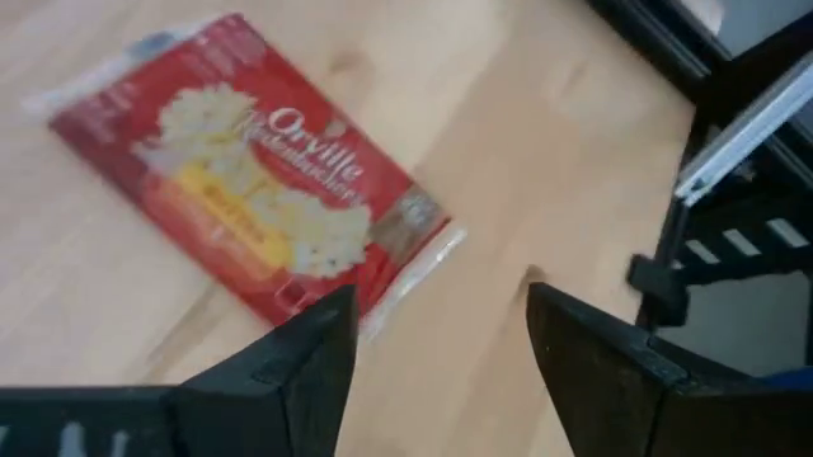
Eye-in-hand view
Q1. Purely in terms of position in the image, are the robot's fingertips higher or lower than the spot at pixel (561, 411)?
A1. higher

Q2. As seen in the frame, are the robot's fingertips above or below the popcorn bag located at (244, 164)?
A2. below

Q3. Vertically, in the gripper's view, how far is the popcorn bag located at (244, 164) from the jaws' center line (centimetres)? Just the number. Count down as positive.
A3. -2.0

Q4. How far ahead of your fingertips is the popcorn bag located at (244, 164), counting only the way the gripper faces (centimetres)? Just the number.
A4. 9.3

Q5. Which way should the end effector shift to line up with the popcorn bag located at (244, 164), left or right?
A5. left

